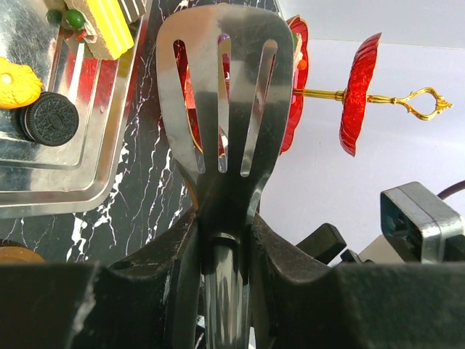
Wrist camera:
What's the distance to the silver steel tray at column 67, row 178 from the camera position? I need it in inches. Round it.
Relative to the camera, the silver steel tray sits at a depth of 11 inches.

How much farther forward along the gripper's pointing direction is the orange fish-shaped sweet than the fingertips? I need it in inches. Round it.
Ignoring sideways offset, the orange fish-shaped sweet is ahead of the fingertips along the approach axis by 4 inches.

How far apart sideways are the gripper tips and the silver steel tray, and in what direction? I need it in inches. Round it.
Centering the tool tip on the silver steel tray calls for a sideways translation of 6 inches to the left.

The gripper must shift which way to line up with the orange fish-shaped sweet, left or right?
To line up with the orange fish-shaped sweet, the gripper must shift left.

